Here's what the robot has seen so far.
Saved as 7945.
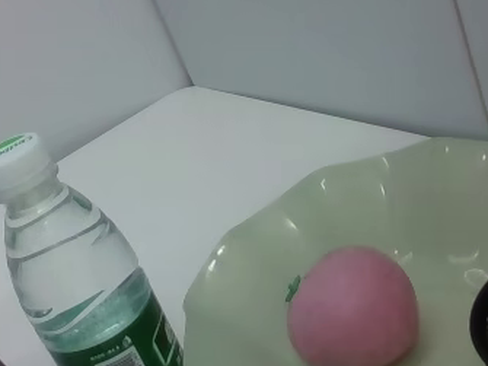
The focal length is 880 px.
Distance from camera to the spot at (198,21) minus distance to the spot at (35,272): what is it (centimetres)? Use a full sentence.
The spot at (198,21) is more remote from the camera than the spot at (35,272) by 43.0 centimetres.
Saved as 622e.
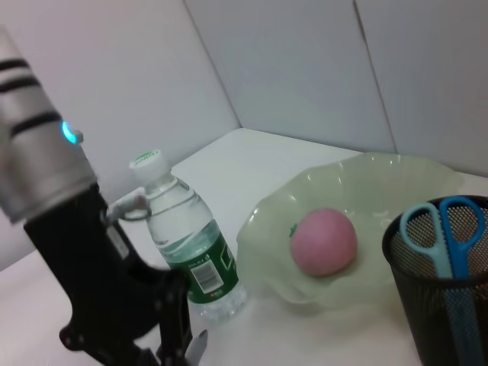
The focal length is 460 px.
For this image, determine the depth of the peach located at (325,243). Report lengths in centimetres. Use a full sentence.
In this image, the depth of the peach located at (325,243) is roughly 42.5 centimetres.
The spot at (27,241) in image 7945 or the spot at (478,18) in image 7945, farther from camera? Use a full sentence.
Between the spot at (478,18) in image 7945 and the spot at (27,241) in image 7945, the one that lies farther from the camera is the spot at (478,18) in image 7945.
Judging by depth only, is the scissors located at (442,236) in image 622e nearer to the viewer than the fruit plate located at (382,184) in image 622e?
yes
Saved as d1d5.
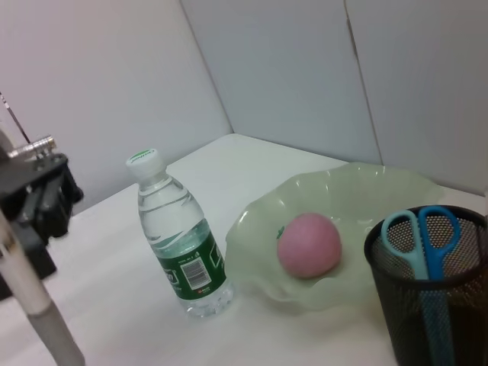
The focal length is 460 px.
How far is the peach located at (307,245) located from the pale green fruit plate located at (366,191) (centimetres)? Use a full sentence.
The peach located at (307,245) and the pale green fruit plate located at (366,191) are 12.0 centimetres apart.
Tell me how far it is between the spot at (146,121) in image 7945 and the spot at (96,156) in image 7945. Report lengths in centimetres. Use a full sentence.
Taking depth into account, the spot at (146,121) in image 7945 and the spot at (96,156) in image 7945 are 6.8 centimetres apart.
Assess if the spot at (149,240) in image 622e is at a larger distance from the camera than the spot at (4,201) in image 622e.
yes
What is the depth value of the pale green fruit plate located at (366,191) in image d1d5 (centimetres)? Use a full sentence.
The distance between the camera and the pale green fruit plate located at (366,191) in image d1d5 comes out to 52.2 centimetres.
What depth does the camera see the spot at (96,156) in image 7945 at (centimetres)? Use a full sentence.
The distance from the camera to the spot at (96,156) in image 7945 is 85.3 centimetres.
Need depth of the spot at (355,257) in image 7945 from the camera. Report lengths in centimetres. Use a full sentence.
The spot at (355,257) in image 7945 appears at a camera distance of 44.0 centimetres.
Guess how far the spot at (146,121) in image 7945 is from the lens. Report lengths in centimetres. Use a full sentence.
The image puts the spot at (146,121) in image 7945 at a depth of 88.8 centimetres.
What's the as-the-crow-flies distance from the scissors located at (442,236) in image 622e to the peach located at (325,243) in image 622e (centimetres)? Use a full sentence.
The scissors located at (442,236) in image 622e and the peach located at (325,243) in image 622e sit about 13.1 centimetres from each other.
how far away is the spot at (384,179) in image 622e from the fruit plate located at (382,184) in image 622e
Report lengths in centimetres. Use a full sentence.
Taking depth into account, the fruit plate located at (382,184) in image 622e and the spot at (384,179) in image 622e are 0.5 centimetres apart.
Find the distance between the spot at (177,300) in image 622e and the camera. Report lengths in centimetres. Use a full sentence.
From where the picture was taken, the spot at (177,300) in image 622e is about 32.6 centimetres away.
